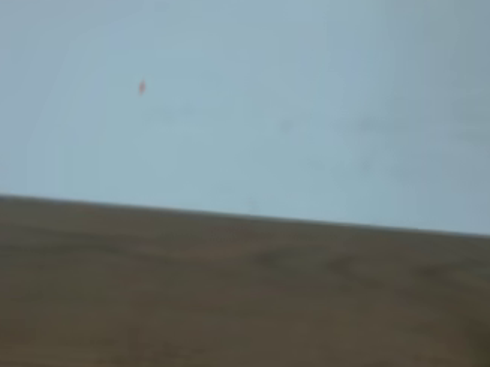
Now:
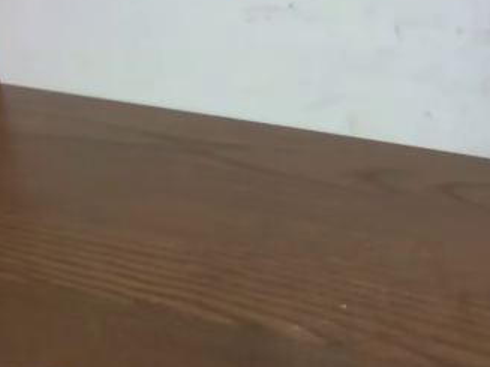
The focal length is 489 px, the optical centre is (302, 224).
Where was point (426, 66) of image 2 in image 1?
[312, 154]
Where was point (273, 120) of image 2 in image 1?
[179, 206]
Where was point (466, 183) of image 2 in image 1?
[355, 256]
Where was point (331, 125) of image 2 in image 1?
[234, 207]
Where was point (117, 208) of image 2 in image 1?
[29, 321]
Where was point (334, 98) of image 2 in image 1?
[234, 184]
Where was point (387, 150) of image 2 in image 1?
[285, 227]
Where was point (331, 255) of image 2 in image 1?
[233, 346]
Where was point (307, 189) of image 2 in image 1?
[212, 278]
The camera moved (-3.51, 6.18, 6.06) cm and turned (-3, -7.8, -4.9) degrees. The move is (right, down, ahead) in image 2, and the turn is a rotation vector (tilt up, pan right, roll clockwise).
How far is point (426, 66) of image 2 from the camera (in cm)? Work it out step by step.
In image 1: (312, 154)
Lens distortion: small
Corrected for the turn = (312, 154) rotated by (3, 7.8, 4.9) degrees = (387, 131)
Shift in y = 131 − 66 = 65 px
Pixels from centre = 131 − 224 = -93 px
Depth = (focal length × move down − pixels from centre × move ahead) ÷ shift = (489 × 6.18 − (-93) × 6.06) ÷ 65 = (3022.02 − (-563.58)) ÷ 65 = 3585.6 ÷ 65 = 55.2 cm
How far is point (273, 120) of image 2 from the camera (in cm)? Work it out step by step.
In image 1: (179, 206)
Lens distortion: small
Corrected for the turn = (179, 206) rotated by (3, 7.8, 4.9) degrees = (250, 174)
Shift in y = 174 − 120 = 54 px
Pixels from centre = 174 − 224 = -50 px
Depth = (focal length × move down − pixels from centre × move ahead) ÷ shift = (489 × 6.18 − (-50) × 6.06) ÷ 54 = (3022.02 − (-303)) ÷ 54 = 3325.02 ÷ 54 = 61.6 cm
